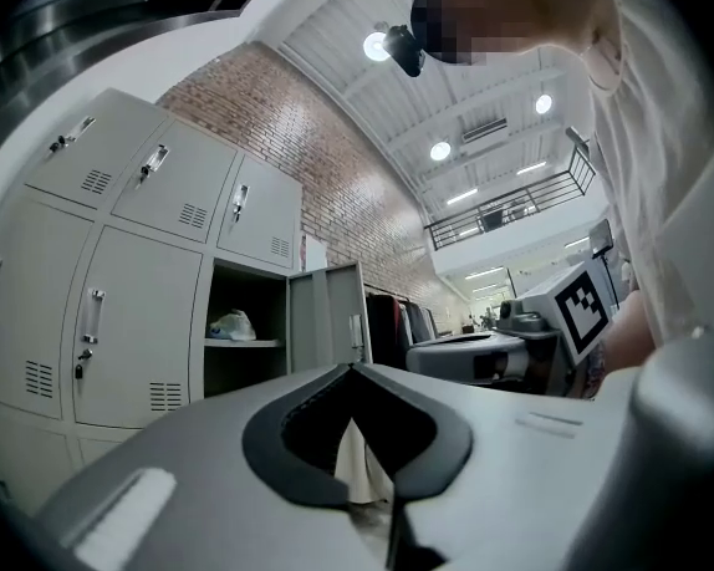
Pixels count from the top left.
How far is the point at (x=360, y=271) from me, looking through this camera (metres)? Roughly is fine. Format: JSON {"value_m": 0.55}
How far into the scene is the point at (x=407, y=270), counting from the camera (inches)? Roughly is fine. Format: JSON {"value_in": 117}
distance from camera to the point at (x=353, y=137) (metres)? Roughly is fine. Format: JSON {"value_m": 2.78}
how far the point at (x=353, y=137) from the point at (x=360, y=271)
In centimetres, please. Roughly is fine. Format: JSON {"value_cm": 340}
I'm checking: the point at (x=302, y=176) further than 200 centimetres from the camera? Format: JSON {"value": false}
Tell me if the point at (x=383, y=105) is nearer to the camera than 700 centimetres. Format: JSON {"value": true}
